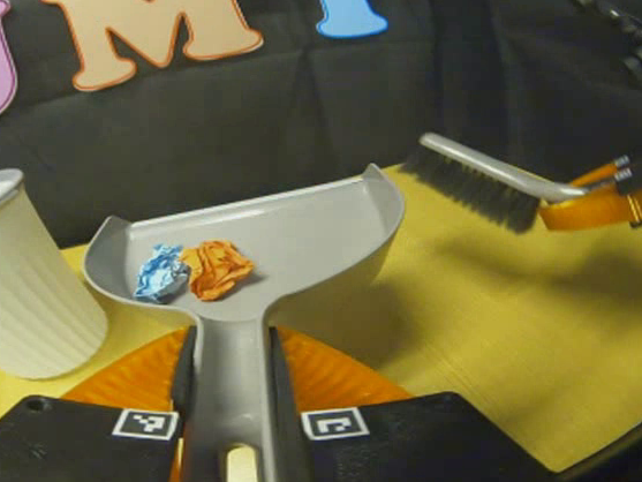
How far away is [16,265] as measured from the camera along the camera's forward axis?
0.241m

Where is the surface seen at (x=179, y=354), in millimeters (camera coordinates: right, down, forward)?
(-45, 45, 113)

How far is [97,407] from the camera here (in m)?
0.068

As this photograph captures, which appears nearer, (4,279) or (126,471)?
(126,471)

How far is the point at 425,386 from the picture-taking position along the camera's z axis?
0.330m

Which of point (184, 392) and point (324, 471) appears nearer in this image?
point (324, 471)

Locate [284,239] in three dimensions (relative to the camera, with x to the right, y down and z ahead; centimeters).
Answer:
(-2.6, -0.1, 26.3)

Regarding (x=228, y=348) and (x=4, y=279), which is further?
(x=4, y=279)

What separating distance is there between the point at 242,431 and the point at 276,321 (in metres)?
0.065

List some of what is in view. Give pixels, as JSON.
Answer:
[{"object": "yellow wooden desktop", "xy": [539, 329]}, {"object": "crumpled blue paper scrap", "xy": [159, 272]}, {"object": "crumpled orange paper scrap", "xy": [217, 265]}]

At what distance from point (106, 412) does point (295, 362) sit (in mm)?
62

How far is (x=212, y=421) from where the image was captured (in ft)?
0.326

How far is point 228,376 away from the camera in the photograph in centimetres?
11.9

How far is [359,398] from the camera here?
97mm

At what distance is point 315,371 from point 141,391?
0.053 meters

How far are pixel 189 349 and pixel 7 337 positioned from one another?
0.283 meters

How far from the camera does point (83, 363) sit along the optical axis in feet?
1.121

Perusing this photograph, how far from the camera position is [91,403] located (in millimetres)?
76
